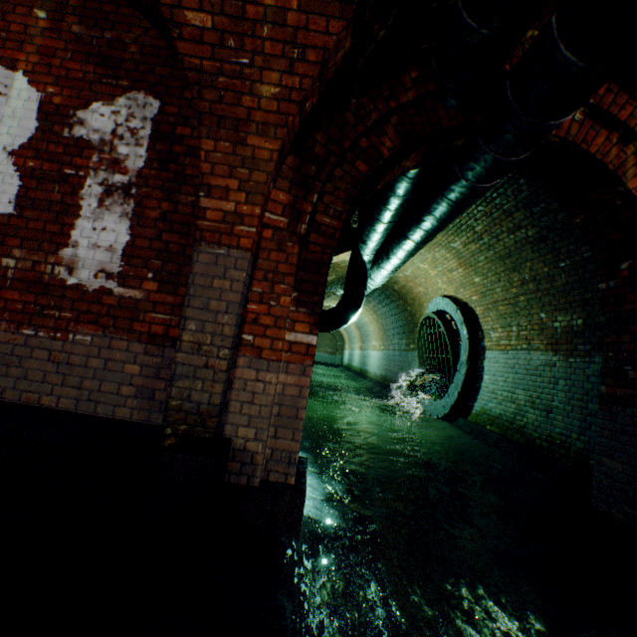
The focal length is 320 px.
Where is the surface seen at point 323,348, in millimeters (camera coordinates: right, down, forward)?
(653, 3619, 37969)

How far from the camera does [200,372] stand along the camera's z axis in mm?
2557

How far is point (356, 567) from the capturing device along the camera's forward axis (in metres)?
2.47

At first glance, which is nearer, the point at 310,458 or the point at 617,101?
the point at 617,101

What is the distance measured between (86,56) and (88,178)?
3.97 ft

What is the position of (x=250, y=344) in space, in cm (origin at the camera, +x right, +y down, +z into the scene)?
(-57, 22, 267)

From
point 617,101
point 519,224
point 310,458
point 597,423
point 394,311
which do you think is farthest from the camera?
point 394,311

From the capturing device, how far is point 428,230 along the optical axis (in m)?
5.02

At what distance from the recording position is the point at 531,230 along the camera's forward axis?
17.0 ft

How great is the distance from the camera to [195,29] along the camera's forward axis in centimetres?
240

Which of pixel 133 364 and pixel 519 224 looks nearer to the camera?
pixel 133 364

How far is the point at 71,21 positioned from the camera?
3.03 meters

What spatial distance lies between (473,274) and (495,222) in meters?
1.77

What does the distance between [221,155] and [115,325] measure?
5.60 feet

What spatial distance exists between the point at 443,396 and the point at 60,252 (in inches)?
334

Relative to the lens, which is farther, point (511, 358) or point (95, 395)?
point (511, 358)

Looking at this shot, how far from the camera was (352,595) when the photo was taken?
2.17 metres

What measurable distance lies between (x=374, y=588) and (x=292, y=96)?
12.4ft

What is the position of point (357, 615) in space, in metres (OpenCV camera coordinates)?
(0.25, 1.87, 2.01)

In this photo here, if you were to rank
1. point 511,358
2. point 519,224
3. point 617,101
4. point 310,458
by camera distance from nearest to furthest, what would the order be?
point 617,101 → point 310,458 → point 519,224 → point 511,358

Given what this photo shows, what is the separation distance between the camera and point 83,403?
2.69 meters

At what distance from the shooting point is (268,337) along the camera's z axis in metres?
2.69

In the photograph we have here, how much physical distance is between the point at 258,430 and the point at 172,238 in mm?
1839
